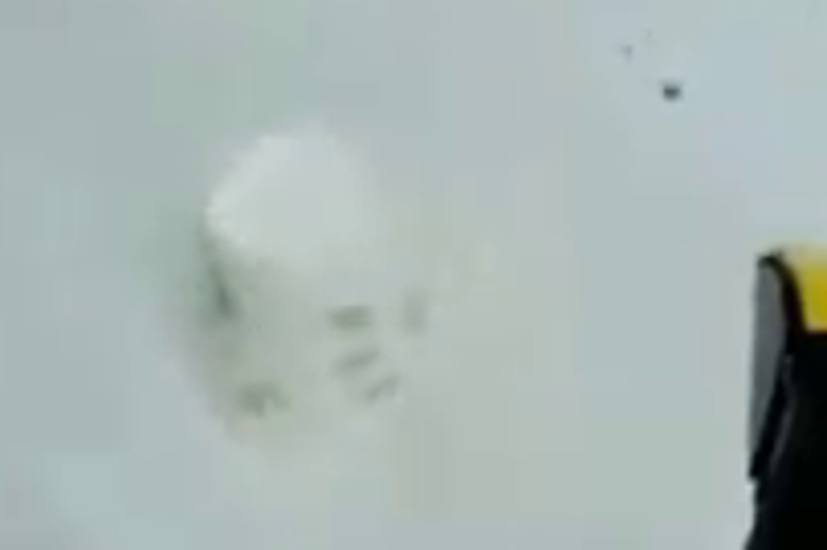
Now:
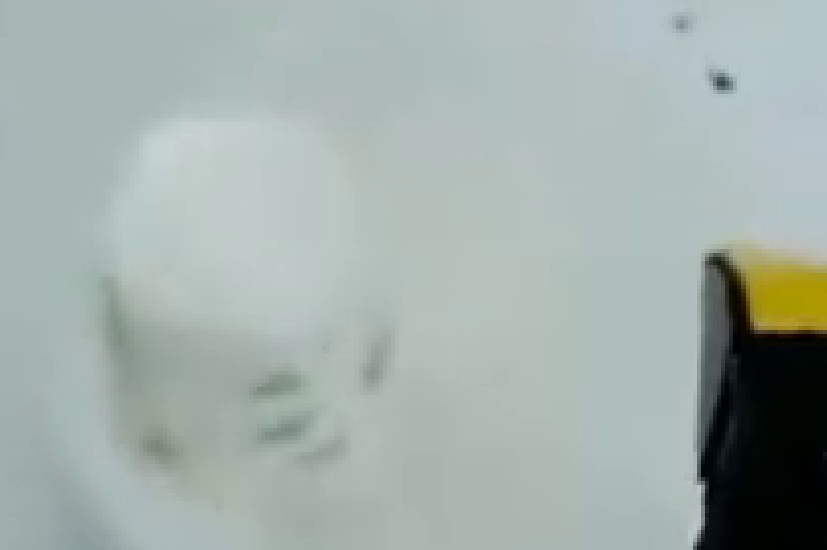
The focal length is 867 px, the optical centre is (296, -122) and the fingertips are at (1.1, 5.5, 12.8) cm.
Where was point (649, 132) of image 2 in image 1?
[615, 141]
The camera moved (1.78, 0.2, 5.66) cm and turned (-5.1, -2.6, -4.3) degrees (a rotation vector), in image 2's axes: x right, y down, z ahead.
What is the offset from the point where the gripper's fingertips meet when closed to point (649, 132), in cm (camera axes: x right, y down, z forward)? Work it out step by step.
Match in image 1: (615, 141)
Lens distortion: too large to triangulate
Estimated depth ~ 26.1 cm
Right of the camera ~ 11.7 cm
Down from the camera ~ 8.4 cm
Offset = (right, down, depth) - fingertips = (11.7, 8.4, 26.1) - (1.1, 5.5, 12.8) = (10.6, 2.9, 13.3) cm
Would closing now pinch that exact spot? no
